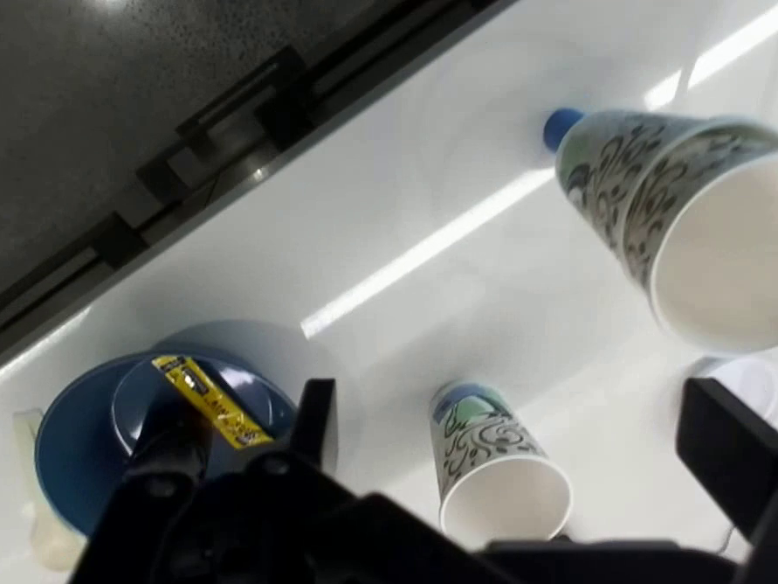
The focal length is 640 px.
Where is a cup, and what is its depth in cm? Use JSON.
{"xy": [726, 212], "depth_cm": 31.4}
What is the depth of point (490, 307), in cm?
47.6
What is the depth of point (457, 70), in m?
0.403
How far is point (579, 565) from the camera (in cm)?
9.3
